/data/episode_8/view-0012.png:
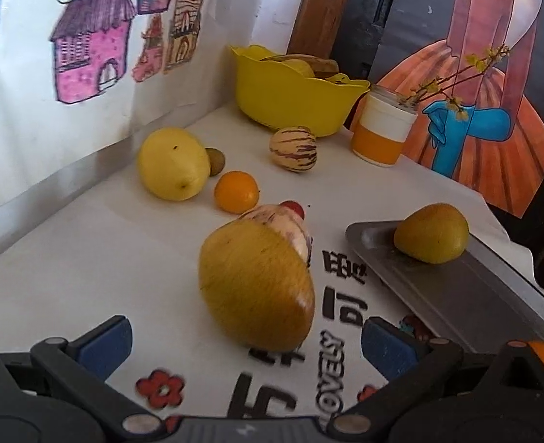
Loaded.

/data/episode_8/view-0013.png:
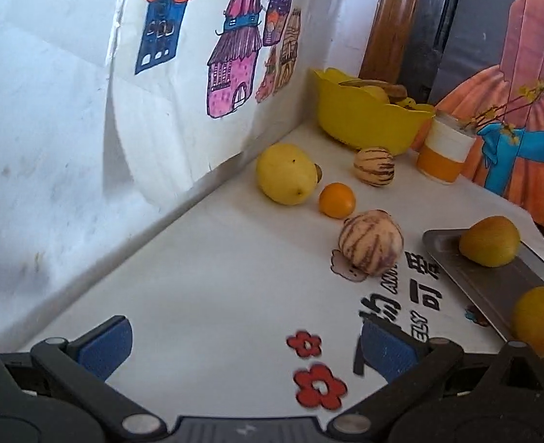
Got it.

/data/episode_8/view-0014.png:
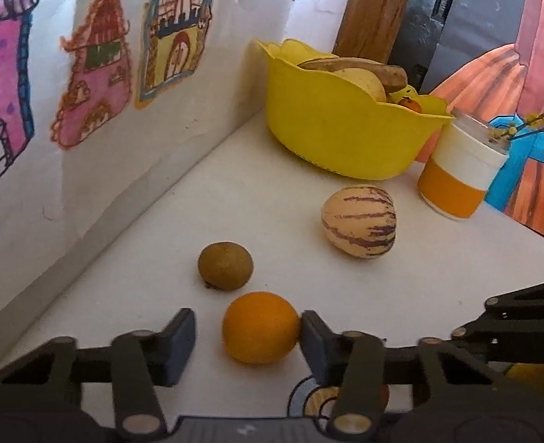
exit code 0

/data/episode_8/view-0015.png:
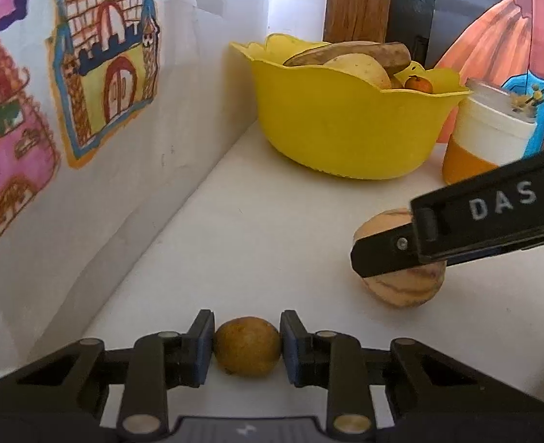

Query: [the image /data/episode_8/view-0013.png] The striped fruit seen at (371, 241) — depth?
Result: 26.2 centimeters.
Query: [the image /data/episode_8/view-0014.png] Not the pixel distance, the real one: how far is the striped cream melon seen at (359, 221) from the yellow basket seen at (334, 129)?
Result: 10.7 centimeters.
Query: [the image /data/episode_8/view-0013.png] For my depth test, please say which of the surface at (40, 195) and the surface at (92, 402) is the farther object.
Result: The surface at (40, 195).
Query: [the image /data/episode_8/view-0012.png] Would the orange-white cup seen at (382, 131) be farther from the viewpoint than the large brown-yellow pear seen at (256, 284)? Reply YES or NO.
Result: YES.
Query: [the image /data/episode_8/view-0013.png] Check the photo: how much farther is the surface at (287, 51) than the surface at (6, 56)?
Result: 28.3 centimeters.
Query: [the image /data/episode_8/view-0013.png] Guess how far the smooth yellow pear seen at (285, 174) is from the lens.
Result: 31.4 centimeters.
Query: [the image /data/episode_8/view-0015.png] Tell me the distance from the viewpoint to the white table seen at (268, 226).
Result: 24.3 centimeters.
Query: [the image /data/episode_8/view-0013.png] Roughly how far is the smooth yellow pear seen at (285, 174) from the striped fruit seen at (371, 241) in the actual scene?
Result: 9.9 centimeters.
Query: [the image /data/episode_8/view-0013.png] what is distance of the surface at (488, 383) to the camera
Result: 6.4 centimeters.
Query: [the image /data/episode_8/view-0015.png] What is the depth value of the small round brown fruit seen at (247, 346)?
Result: 13.2 centimeters.
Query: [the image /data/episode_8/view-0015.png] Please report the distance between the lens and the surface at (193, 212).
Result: 24.6 centimeters.
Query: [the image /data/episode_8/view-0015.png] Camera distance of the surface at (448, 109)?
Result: 25.0 centimeters.
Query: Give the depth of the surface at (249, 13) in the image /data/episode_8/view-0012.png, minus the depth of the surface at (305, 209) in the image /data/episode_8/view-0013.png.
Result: 18.2 centimeters.
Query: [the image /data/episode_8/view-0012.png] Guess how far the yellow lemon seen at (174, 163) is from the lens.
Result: 24.9 centimeters.
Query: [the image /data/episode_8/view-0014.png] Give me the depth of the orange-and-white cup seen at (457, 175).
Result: 34.0 centimeters.
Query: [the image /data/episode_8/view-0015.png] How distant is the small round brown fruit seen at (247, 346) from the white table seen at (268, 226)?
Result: 12.0 centimeters.
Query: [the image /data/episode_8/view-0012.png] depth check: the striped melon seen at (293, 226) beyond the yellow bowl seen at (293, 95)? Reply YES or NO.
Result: NO.
